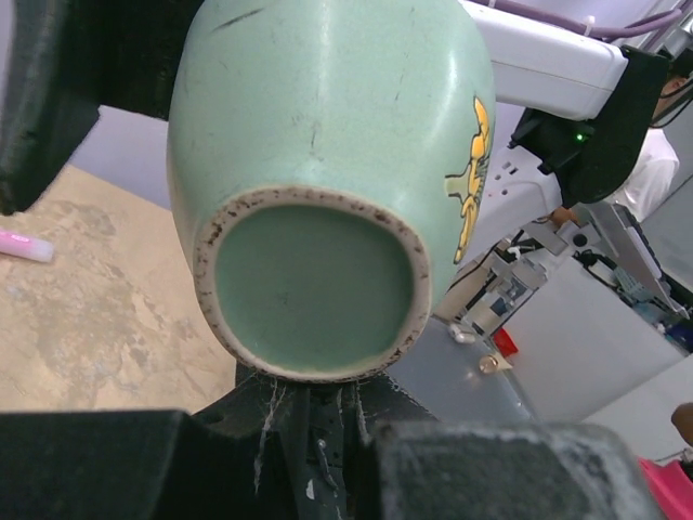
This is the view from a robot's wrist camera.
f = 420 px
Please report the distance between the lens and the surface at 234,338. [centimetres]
About 8.0 cm.
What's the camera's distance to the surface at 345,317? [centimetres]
About 7.8 cm.
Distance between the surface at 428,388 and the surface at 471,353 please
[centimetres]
About 25.1 cm.
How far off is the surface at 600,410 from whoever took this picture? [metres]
About 2.311 m.
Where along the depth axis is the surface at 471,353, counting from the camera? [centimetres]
About 85.8 cm.
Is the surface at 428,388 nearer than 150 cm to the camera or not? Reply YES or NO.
YES.
